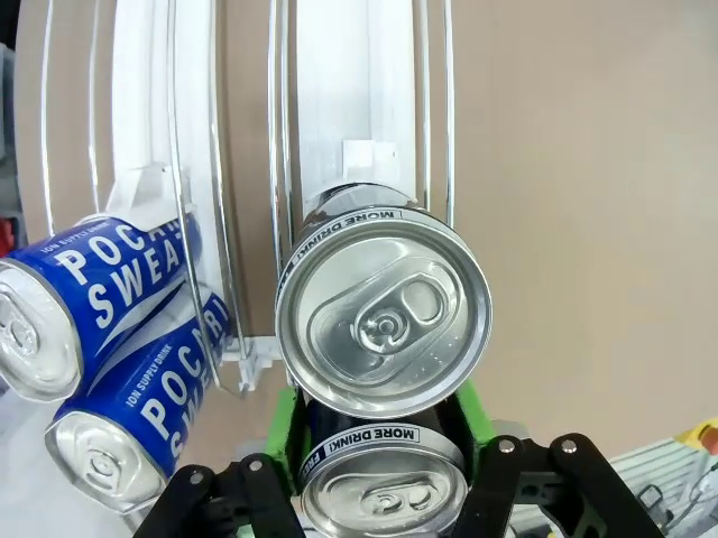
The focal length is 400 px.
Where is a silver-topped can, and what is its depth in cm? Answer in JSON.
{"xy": [383, 322], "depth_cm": 10.1}
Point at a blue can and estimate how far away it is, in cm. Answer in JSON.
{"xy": [79, 290], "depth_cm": 10.6}
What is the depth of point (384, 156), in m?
0.219
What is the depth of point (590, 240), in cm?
25.1
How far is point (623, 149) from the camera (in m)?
0.231
